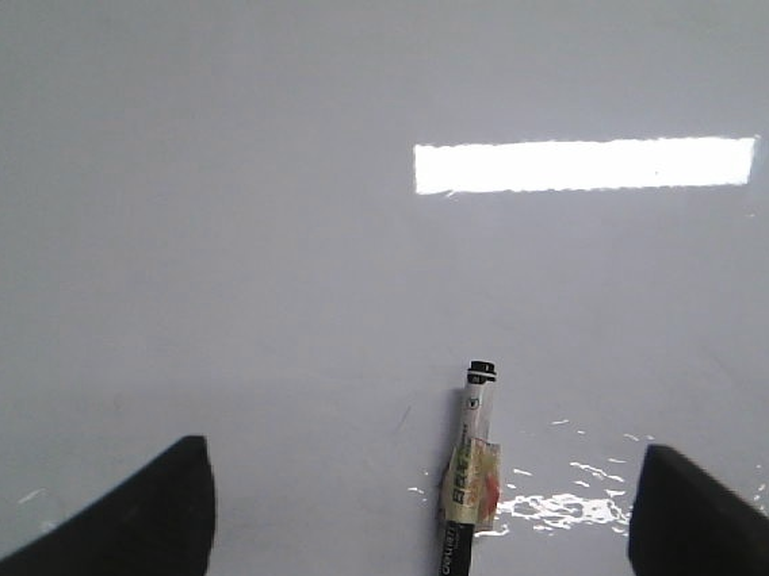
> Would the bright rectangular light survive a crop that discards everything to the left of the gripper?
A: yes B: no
A: yes
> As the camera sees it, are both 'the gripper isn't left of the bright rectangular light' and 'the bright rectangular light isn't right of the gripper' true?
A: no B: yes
A: no
